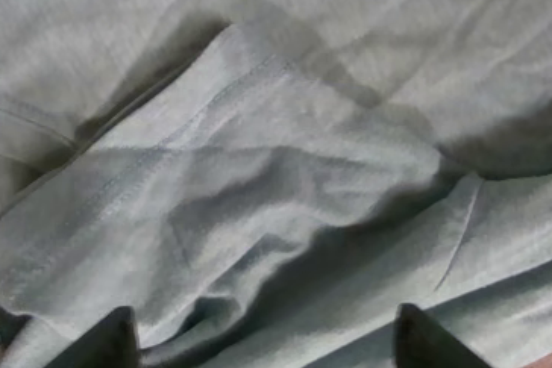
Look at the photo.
Query: Check the distance from my fingertips to the fabric at <254, 109>. Tell me briefly.
Result: Approximately 9.8 centimeters.
